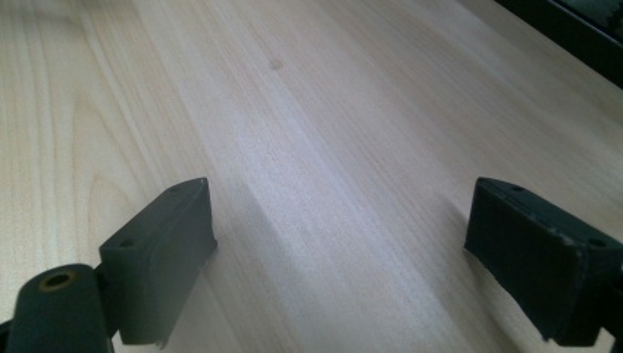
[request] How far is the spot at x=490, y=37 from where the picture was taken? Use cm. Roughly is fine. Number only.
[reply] 15
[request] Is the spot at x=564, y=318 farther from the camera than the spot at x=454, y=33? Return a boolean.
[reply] false
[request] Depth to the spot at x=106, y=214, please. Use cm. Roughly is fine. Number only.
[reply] 11
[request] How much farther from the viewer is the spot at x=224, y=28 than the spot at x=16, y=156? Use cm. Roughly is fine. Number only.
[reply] 3
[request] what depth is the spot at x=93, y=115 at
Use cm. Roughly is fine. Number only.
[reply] 13
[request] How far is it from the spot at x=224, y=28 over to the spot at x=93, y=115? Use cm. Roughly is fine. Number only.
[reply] 7
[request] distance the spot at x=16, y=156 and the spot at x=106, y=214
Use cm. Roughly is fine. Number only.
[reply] 5
